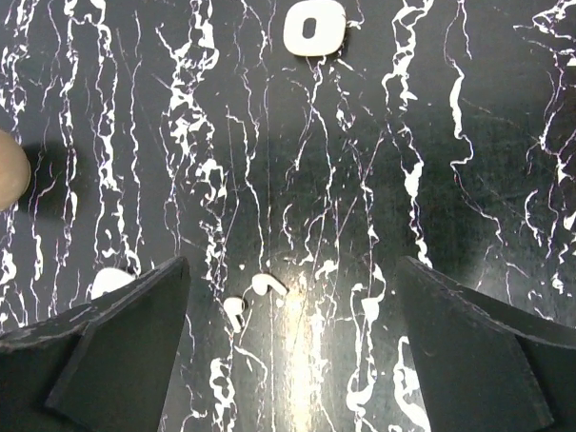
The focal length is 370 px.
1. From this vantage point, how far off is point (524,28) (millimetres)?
275
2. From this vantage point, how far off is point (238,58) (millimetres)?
362
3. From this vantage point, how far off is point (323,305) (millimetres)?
318
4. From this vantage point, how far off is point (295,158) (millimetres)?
335
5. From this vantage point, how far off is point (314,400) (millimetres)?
316
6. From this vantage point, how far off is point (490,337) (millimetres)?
75
